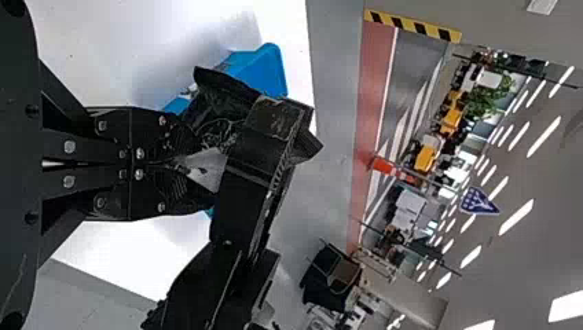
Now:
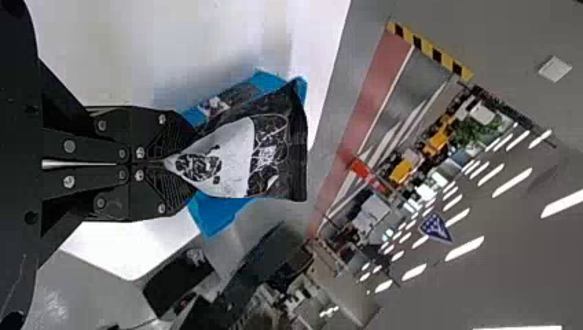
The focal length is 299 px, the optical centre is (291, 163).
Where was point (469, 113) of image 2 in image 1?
[475, 82]
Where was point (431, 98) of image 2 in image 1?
[431, 79]
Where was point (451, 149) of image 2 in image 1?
[469, 123]
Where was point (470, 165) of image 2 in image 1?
[495, 133]
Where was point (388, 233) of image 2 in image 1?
[432, 225]
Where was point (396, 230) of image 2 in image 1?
[439, 220]
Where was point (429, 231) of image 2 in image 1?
[472, 207]
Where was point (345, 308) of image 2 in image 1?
[412, 313]
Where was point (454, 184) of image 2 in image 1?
[484, 158]
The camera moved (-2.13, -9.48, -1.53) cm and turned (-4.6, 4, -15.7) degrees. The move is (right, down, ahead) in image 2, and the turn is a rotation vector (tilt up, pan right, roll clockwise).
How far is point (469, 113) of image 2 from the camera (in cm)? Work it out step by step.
Match in image 1: (475, 82)
Lens distortion: small
Without the rotation = (475, 82) rotated by (4.6, -4, 15.7) degrees = (468, 109)
Disparity in y = 109 - 113 = -4 px, too small to triangulate
Depth ≈ 962.7 cm
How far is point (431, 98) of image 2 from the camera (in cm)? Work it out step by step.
Match in image 1: (431, 79)
Lens distortion: small
Without the rotation = (431, 79) rotated by (4.6, -4, 15.7) degrees = (429, 94)
Disparity in y = 94 - 98 = -4 px, too small to triangulate
Depth ≈ 665.3 cm
